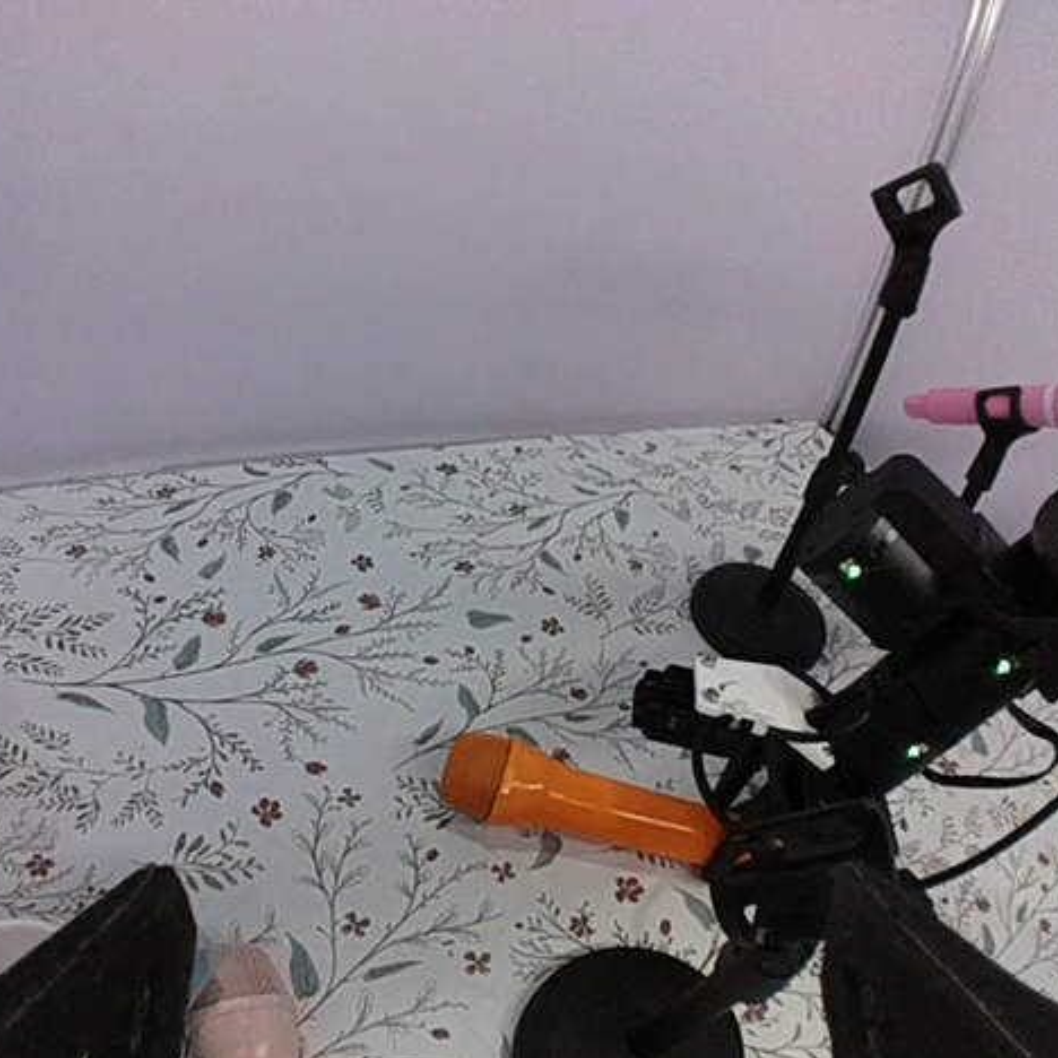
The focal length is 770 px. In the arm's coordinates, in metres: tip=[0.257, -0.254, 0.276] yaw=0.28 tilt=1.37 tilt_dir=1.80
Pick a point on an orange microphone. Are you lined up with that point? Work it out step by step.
Orange microphone: at (500, 781)
Spot straight below the gripper: below the picture
Gap right in the picture ≈ 0.045 m
Gap up in the picture ≈ 0.175 m
Picture right, in the arm's axes = (cos(yaw), sin(yaw)) = (cos(0.28), sin(0.28)) = (0.961, 0.276)
Picture up, in the arm's axes = (-sin(yaw), cos(yaw)) = (-0.276, 0.961)
Move = gap right × picture right + gap up × picture up = 0.045 × (0.961, 0.276) + 0.175 × (-0.276, 0.961) = (-0.005, 0.181) m
Goal = tip + move = (0.257, -0.254) + (-0.005, 0.181) = (0.252, -0.073) m
Distance to move = √((-0.005)² + 0.181²) = 0.181 m
Lined up (within 0.02 m)? 0.181 ≥ 0.02, so no
